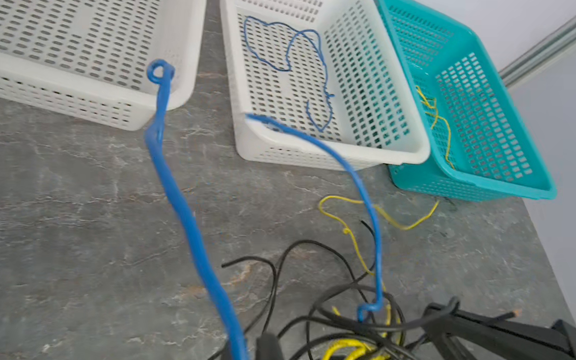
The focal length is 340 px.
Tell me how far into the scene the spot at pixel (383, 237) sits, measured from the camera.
Around 508 mm.
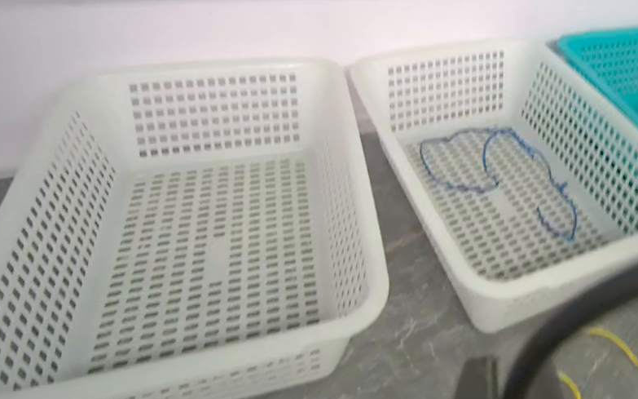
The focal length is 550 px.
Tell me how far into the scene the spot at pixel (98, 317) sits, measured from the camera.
Around 558 mm.
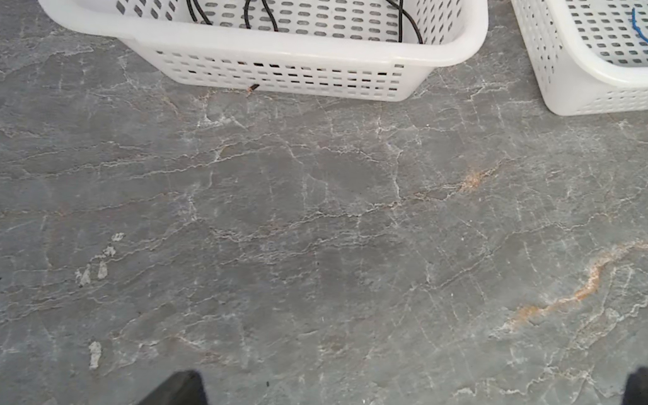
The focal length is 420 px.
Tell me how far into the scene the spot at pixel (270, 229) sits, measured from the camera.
Around 321 mm.
